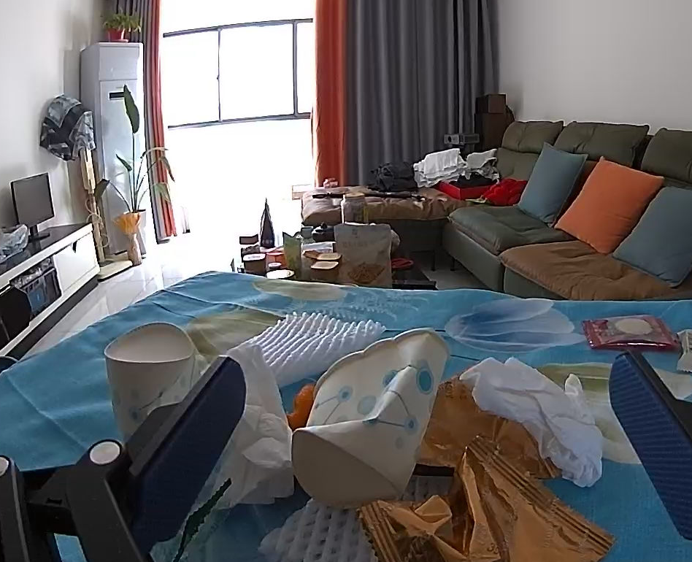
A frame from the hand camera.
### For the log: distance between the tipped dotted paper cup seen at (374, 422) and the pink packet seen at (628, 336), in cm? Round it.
27

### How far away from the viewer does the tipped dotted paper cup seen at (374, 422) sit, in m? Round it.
0.18

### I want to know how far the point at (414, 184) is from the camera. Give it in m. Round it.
2.98

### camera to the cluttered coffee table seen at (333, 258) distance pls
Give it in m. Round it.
1.20

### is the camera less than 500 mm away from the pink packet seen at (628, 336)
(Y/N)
Y

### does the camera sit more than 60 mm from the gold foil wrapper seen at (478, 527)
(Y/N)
Y

